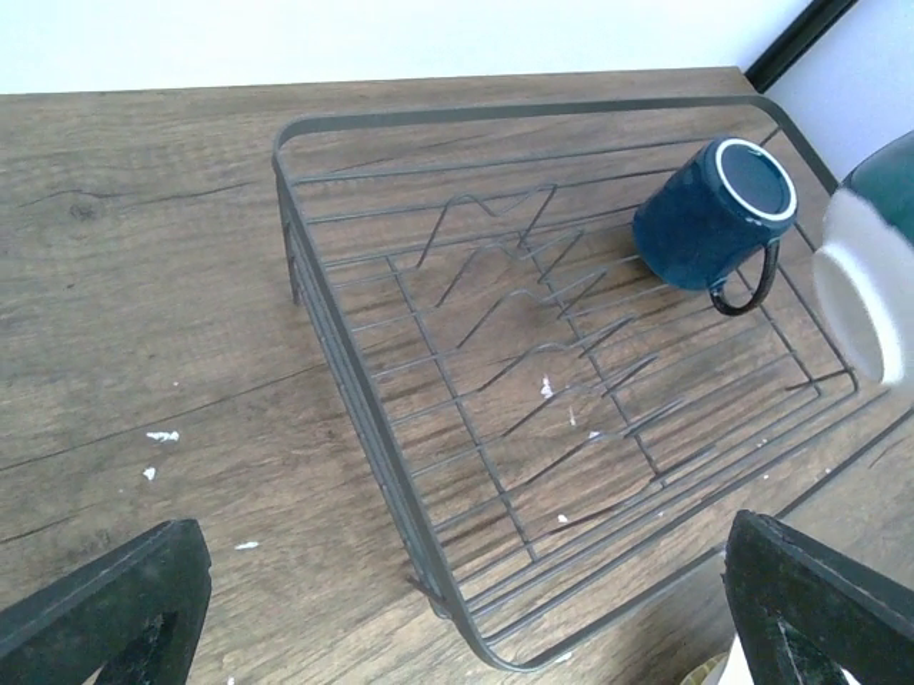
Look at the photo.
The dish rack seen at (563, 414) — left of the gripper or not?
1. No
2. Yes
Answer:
1.
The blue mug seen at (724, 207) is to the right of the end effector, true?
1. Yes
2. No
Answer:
1.
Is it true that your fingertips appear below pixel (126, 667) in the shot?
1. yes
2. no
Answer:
2.
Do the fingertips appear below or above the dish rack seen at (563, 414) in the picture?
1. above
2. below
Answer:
2.
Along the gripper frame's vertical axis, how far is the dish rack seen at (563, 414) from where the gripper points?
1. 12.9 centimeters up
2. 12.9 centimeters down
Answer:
2.
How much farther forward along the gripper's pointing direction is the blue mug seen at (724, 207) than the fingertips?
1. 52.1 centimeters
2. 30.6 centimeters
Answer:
2.
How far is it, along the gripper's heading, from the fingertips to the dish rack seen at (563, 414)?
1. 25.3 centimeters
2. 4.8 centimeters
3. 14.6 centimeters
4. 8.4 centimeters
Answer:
1.
